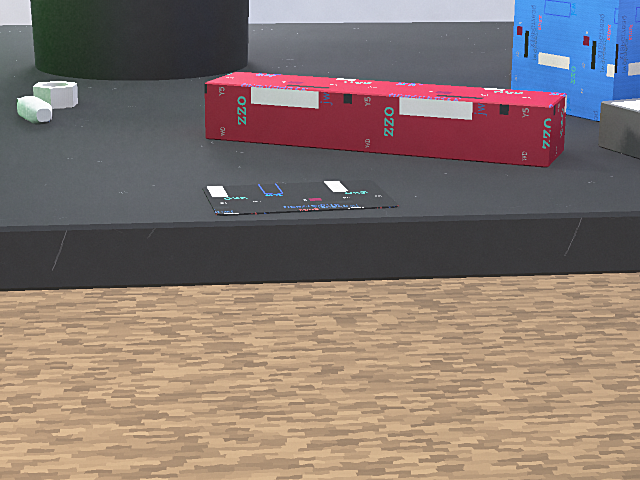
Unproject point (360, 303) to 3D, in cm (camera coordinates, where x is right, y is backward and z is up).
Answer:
(10.0, -332.3, -15.7)

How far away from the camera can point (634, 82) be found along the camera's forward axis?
829 millimetres

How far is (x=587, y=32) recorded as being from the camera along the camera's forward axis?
0.830m

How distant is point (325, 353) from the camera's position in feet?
9.798

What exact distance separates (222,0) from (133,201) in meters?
0.390

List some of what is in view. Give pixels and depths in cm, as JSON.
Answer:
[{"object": "card", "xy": [297, 197], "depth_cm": 64.1}, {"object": "nut", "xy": [57, 93], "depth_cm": 86.3}]

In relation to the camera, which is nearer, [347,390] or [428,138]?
[428,138]

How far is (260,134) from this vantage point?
2.501ft

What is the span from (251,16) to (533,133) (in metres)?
3.585

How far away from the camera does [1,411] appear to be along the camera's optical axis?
2663 millimetres

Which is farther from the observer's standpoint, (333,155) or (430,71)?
(430,71)

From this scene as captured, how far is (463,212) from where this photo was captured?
2.032 feet

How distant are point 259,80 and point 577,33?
0.208 meters

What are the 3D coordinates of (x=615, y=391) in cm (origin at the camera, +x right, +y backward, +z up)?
(61.2, -278.4, -31.4)

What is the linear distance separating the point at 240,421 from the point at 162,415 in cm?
15.8

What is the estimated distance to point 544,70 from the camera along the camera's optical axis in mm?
865

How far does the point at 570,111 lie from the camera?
33.54 inches
